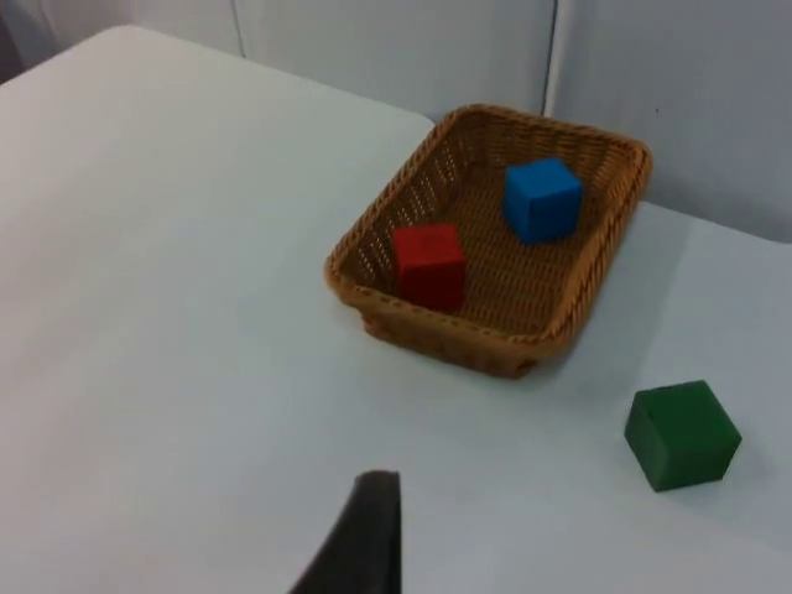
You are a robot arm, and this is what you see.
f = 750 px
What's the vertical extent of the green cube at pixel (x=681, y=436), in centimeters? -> Approx. 5.0 cm.
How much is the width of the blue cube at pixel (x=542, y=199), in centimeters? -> Approx. 6.7 cm.
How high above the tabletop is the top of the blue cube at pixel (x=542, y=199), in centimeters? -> Approx. 6.4 cm.
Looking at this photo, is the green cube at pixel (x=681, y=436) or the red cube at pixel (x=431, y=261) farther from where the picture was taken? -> The red cube.
